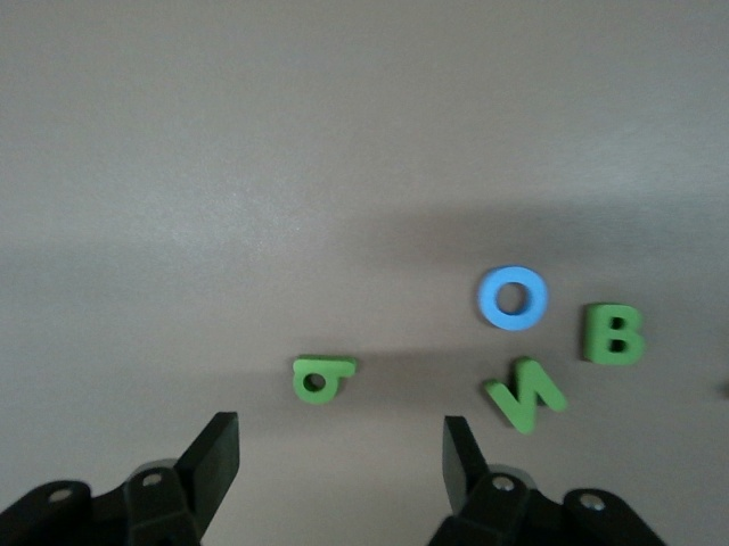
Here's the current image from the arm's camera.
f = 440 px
[request] If I drew a straight line from pixel (656,101) to the green letters near (325,378), how long would it be?
[reply] 21.7 cm
[request] Report the depth value at pixel (568,440).
[reply] 23.9 cm
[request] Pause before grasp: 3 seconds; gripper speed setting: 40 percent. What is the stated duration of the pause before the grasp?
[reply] 3 seconds
[request] From the camera, how far is the green letters near (325,378)?
[reply] 23.3 cm
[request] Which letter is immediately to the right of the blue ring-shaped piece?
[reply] B
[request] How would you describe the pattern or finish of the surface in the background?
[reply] It is plain and unpatterned, with a slight sheen.
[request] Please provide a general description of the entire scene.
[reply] Several plastic letters in green and blue lie scattered on a plain grey surface. The two black jaws of a gripper extend into view from the bottom of the photo. Soft shadows and faint reflections fall across the surface.
[request] What's the depth of pixel (549,513) in this frame?
[reply] 10.6 cm
